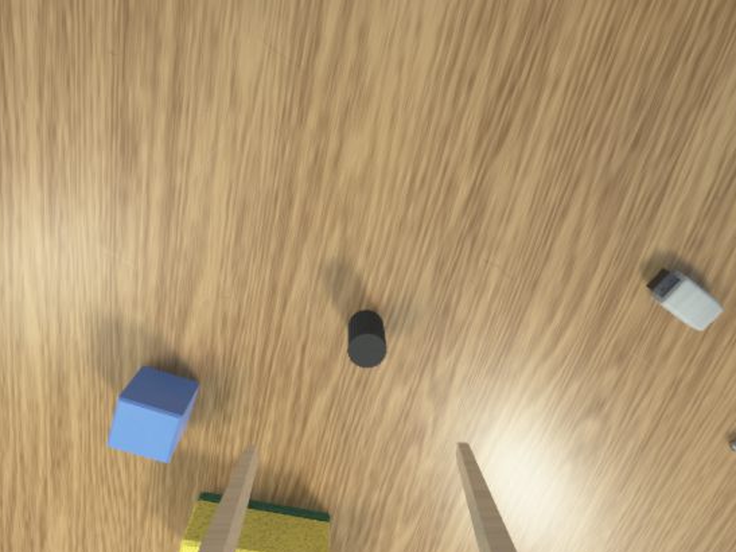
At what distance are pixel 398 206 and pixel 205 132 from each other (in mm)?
99

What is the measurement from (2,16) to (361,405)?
0.835 feet

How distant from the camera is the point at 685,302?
0.254m

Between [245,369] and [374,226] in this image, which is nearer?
[374,226]

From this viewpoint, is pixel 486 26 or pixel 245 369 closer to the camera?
pixel 486 26

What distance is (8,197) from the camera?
237 mm

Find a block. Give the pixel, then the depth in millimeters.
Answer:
(152, 414), 244 millimeters

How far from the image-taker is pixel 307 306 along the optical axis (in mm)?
261

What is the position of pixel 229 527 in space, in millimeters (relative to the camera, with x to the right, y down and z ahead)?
(-35, 63, 120)

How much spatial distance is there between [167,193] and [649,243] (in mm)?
246

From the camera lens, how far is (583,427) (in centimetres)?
29.4

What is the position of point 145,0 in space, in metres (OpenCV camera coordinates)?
(-0.095, -0.118, 0.210)

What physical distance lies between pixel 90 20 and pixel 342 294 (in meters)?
0.168

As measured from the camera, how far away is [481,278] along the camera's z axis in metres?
0.258

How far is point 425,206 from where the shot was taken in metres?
0.244

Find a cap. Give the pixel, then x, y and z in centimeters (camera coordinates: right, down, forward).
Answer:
(366,339), at (-0.1, 3.2, 23.8)

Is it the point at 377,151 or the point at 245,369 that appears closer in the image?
the point at 377,151

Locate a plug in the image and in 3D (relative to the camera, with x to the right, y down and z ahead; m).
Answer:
[684,299], at (0.163, 0.012, 0.253)

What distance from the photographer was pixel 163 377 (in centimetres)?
26.7

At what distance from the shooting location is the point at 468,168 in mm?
239
